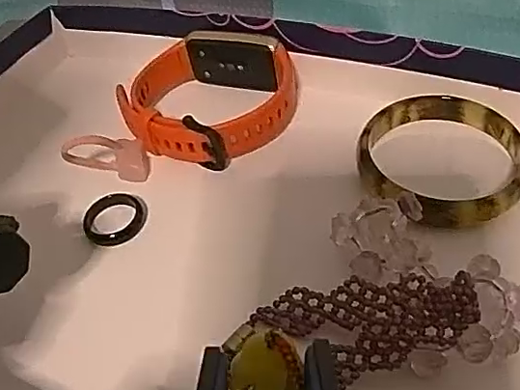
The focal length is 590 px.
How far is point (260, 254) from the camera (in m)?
0.19
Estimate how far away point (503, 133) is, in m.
0.20
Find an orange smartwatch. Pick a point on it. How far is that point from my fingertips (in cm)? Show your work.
Where the fingertips would meet: at (266, 381), depth ≈ 12.9 cm
Orange smartwatch: at (217, 58), depth ≈ 24.2 cm
Ahead = object depth - fingertip depth = 24.2 - 12.9 = 11.3 cm
Right of the fingertips ≈ -2.0 cm
Down from the fingertips ≈ -10.4 cm
Straight-line distance = sqrt(ahead^2 + right^2 + down^2) = sqrt(11.3^2 + (-2.0)^2 + (-10.4)^2) = 15.5 cm
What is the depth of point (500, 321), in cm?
14.9
